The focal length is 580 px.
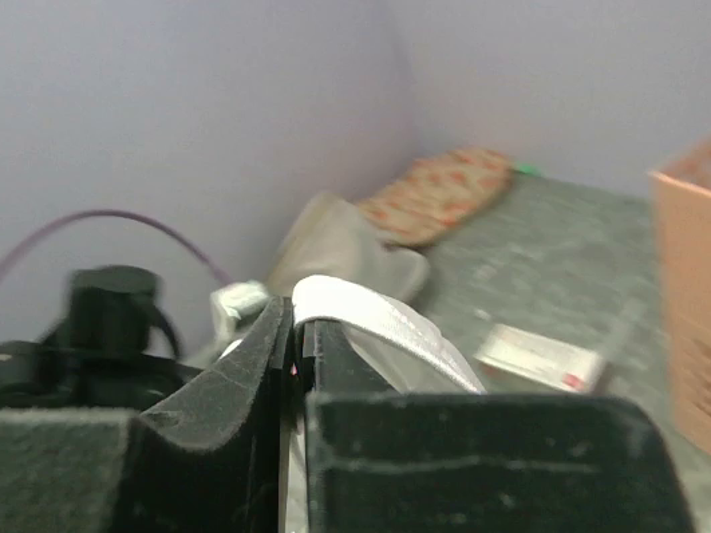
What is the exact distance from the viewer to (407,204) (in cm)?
89.3

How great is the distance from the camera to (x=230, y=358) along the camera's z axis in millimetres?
102

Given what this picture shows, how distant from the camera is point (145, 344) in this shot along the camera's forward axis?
0.456 metres

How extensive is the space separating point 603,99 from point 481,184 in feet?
0.669

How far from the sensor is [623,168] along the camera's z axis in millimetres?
777

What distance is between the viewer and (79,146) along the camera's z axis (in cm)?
69.3

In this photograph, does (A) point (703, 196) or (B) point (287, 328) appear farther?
(A) point (703, 196)

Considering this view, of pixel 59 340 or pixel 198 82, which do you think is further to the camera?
pixel 198 82

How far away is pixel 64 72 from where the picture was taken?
0.657 m

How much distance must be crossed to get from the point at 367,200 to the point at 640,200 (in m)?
0.392

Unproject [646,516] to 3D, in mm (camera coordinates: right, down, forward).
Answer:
(15, 13, 31)

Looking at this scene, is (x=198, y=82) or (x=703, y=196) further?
(x=198, y=82)

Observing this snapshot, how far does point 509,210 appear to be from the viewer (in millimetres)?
851

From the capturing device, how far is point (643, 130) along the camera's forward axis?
72.2 cm

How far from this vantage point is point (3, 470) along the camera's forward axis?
1.21 inches

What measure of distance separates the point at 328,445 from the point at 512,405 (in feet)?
0.036

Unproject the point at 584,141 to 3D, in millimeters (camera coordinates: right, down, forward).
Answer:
(310, -171, 798)

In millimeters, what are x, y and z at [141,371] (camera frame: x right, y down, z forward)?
(-173, 84, 462)

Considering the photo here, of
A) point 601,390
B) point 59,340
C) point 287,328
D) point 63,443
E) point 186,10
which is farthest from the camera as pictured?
point 186,10

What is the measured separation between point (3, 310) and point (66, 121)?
24.3 centimetres

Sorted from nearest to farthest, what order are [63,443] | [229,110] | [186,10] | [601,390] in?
[63,443] < [601,390] < [186,10] < [229,110]

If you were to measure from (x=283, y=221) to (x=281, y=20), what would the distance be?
0.980ft

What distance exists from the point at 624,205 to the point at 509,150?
20.7 cm
